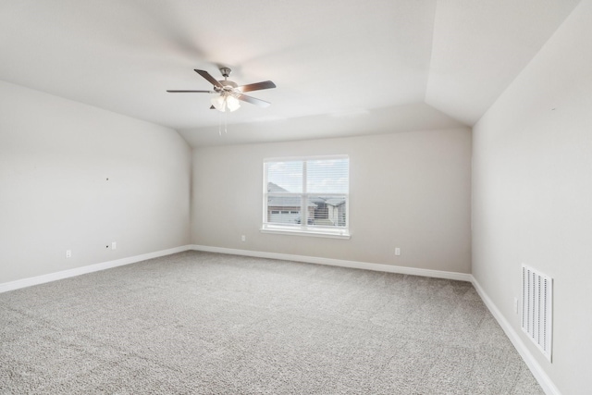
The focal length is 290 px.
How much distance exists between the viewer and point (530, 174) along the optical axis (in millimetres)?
2180

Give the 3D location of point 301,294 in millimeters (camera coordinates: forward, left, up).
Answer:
(3688, -66, -1254)

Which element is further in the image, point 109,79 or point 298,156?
point 298,156

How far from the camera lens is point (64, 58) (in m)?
2.89

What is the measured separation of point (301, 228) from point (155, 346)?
3500mm

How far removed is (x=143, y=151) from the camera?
5.33 metres

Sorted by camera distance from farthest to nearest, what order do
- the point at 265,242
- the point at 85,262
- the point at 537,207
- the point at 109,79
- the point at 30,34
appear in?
the point at 265,242 > the point at 85,262 > the point at 109,79 > the point at 30,34 > the point at 537,207

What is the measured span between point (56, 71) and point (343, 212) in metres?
4.41

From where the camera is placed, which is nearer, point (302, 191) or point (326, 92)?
point (326, 92)

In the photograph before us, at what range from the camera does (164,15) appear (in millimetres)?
2123

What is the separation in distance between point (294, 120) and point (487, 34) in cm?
317

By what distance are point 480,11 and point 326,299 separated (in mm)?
3085

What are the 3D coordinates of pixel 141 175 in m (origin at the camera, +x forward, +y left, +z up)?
(5.31, 2.88, 0.41)

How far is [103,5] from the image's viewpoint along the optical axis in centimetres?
204

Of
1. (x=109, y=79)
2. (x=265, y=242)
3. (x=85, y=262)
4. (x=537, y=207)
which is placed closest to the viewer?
(x=537, y=207)

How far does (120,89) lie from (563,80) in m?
4.43

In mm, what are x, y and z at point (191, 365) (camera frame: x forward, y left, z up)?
(2098, 764, -1236)

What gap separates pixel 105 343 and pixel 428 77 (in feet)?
13.0

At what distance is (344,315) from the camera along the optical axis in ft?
9.97

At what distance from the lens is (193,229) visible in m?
6.47

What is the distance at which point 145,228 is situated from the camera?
17.7 ft

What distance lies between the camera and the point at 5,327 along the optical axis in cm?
262

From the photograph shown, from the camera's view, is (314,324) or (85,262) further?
(85,262)
